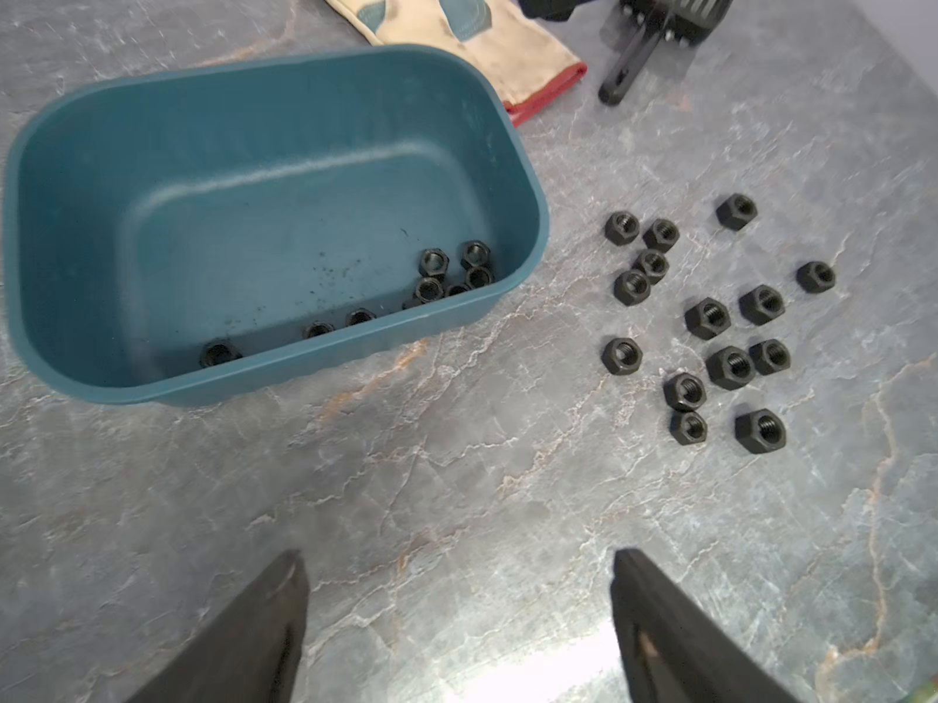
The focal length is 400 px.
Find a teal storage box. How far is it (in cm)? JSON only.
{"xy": [228, 203], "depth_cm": 25.8}
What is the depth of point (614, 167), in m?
0.320
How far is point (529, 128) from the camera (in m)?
0.321
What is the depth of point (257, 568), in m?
0.198
